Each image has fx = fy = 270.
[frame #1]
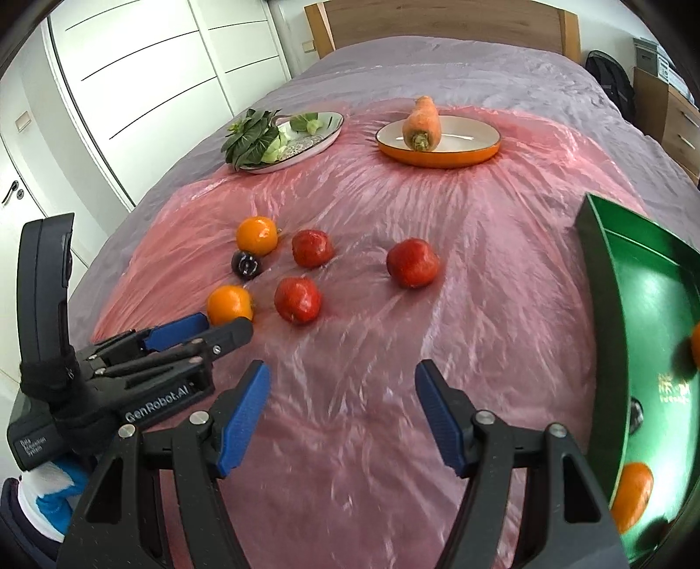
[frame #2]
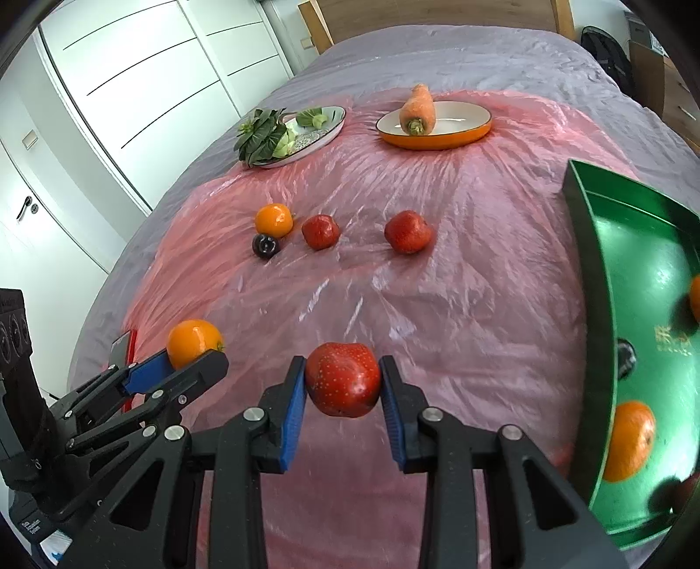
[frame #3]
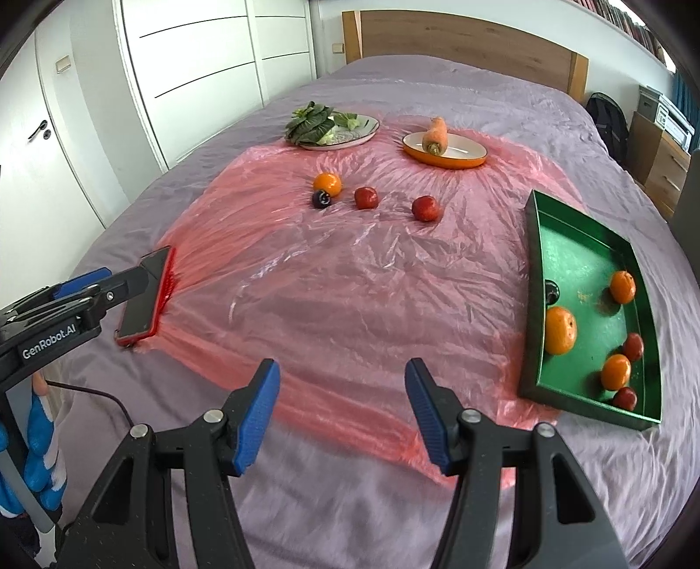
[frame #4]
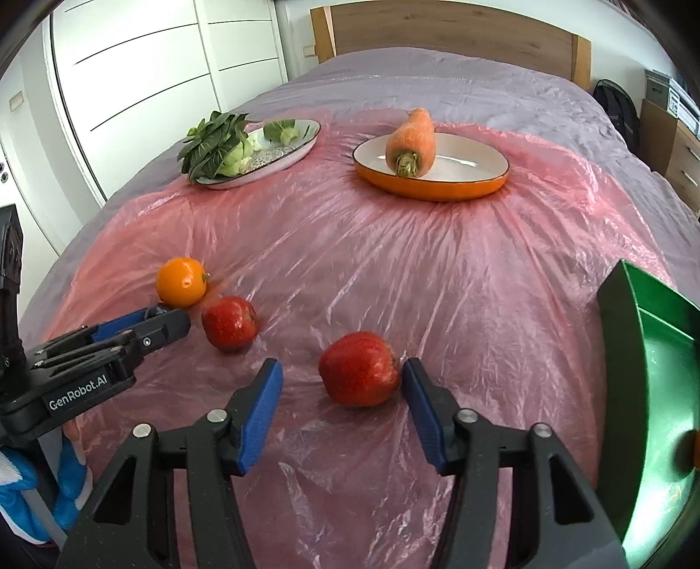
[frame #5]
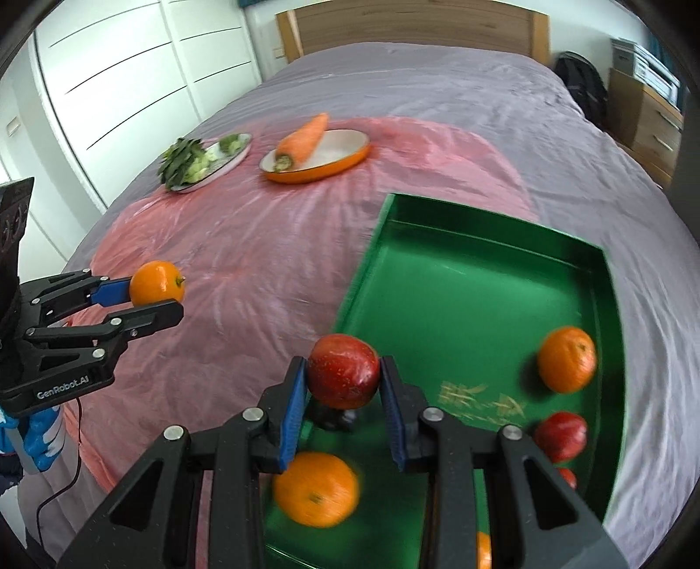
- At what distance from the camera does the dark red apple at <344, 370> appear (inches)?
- Estimated at 4.0 inches.
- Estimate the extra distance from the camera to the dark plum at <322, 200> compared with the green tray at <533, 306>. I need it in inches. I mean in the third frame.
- That's about 5.3 inches.
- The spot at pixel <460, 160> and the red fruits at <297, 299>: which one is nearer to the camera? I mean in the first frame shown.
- The red fruits at <297, 299> is closer.
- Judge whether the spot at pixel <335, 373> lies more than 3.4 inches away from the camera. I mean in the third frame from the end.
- Yes
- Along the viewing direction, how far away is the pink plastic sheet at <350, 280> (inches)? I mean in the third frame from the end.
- Roughly 10.5 inches.
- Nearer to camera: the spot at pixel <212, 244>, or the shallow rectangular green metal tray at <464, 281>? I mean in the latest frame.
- The shallow rectangular green metal tray at <464, 281>, I think.
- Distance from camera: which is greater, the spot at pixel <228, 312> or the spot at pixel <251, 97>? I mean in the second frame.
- The spot at pixel <251, 97>.
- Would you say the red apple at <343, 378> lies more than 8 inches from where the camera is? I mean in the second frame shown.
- No
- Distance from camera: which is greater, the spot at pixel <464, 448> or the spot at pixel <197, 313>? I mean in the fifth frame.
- The spot at pixel <197, 313> sits farther back.
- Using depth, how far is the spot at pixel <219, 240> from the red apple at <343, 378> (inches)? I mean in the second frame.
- 10.4 inches or so.
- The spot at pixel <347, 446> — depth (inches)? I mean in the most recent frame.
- Estimated at 5.7 inches.
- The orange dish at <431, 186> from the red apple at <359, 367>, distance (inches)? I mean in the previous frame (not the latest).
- Somewhere around 6.5 inches.
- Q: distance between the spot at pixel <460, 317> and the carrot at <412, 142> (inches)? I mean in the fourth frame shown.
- Around 6.6 inches.
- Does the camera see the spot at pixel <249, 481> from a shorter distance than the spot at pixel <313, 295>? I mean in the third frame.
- Yes
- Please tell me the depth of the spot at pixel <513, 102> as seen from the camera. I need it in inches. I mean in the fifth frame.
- Roughly 19.4 inches from the viewpoint.
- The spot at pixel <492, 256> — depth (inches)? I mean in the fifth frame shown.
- It's about 8.1 inches away.
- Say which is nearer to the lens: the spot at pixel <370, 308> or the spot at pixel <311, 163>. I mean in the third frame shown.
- The nearer one is the spot at pixel <370, 308>.
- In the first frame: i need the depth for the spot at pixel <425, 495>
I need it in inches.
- That's 3.9 inches.
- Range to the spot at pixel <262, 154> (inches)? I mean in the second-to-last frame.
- I'd estimate 13.8 inches.
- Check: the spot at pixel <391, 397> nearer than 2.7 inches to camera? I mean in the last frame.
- No
